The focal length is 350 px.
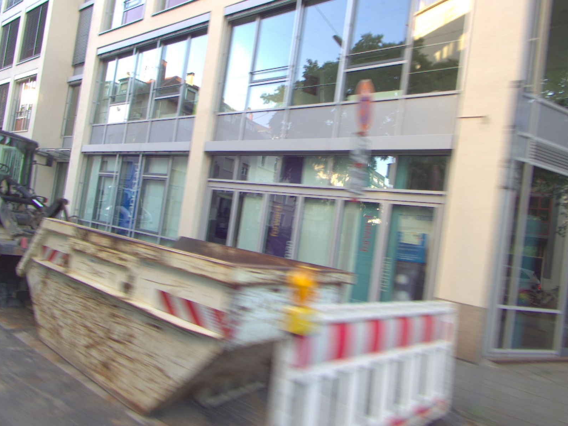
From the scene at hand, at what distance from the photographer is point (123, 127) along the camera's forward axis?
1141 centimetres

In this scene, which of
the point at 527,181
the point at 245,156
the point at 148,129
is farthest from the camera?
the point at 148,129

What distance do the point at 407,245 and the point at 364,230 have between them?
0.83 m

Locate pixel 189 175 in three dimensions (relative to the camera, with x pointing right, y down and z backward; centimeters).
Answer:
(-243, -91, -903)

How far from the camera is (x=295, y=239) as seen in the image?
7301mm

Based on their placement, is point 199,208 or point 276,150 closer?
point 276,150

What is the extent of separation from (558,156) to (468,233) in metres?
2.19

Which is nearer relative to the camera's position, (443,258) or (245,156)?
(443,258)

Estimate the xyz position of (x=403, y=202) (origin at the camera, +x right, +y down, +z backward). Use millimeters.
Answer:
(2085, -169, -6167)

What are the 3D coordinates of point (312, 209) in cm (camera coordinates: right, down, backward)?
(59, -8, -734)

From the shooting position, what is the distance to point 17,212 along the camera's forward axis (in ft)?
21.7

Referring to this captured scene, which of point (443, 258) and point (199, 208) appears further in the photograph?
point (199, 208)

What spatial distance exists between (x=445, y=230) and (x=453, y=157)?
116cm

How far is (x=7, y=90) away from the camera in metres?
17.3

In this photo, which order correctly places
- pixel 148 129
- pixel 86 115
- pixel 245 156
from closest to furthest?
pixel 245 156, pixel 148 129, pixel 86 115

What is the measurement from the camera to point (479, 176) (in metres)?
5.37

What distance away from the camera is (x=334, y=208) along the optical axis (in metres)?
7.05

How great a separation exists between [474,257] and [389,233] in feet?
4.78

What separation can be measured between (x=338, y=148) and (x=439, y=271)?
2.76 m

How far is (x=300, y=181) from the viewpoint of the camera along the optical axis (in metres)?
7.56

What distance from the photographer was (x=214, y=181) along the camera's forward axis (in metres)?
8.71

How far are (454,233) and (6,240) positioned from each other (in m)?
7.55

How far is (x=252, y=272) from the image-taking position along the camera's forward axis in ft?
14.0
